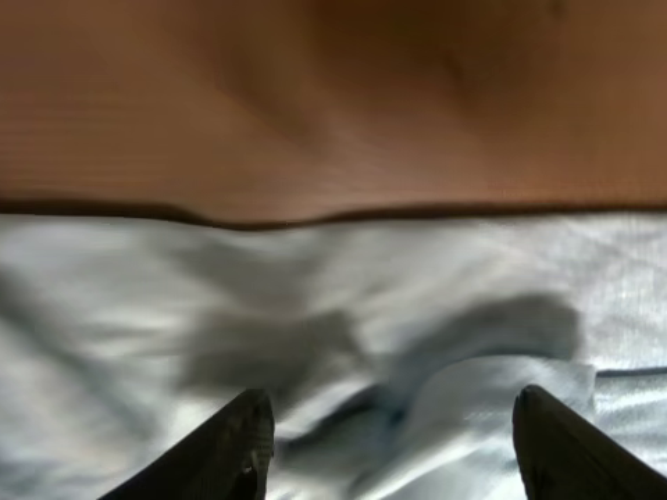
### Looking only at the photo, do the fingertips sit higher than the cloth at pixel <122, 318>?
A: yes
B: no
B

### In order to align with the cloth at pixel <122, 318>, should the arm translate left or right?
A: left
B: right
A

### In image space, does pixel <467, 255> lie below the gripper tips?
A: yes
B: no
B

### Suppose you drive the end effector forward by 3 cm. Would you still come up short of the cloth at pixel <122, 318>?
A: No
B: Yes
B

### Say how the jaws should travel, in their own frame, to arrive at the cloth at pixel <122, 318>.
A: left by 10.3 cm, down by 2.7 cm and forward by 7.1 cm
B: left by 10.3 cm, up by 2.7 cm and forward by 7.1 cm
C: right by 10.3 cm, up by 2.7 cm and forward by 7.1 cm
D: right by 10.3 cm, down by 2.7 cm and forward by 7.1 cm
A

